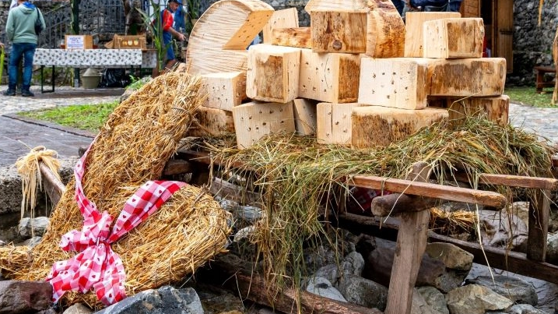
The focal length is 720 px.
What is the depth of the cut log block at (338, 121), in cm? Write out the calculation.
Opposite edges: (316, 106), (359, 106)
Physical span ≈ 17.3 cm
Apparent span = 359 - 316 = 43 px
Distance from the camera = focal length * physical span / apparent span = 720 * 17.3 / 43 = 289.7 cm
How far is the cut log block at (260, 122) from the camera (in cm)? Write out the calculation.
Opposite edges: (234, 125), (295, 125)
Physical span ≈ 26.3 cm
Apparent span = 295 - 234 = 61 px
Distance from the camera = focal length * physical span / apparent span = 720 * 26.3 / 61 = 310.4 cm
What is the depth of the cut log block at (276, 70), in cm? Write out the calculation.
Opposite edges: (273, 45), (273, 102)
Physical span ≈ 24.0 cm
Apparent span = 102 - 45 = 57 px
Distance from the camera = focal length * physical span / apparent span = 720 * 24.0 / 57 = 303.2 cm
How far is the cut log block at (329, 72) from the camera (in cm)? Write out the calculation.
Opposite edges: (299, 76), (359, 76)
Physical span ≈ 24.6 cm
Apparent span = 359 - 299 = 60 px
Distance from the camera = focal length * physical span / apparent span = 720 * 24.6 / 60 = 295.2 cm
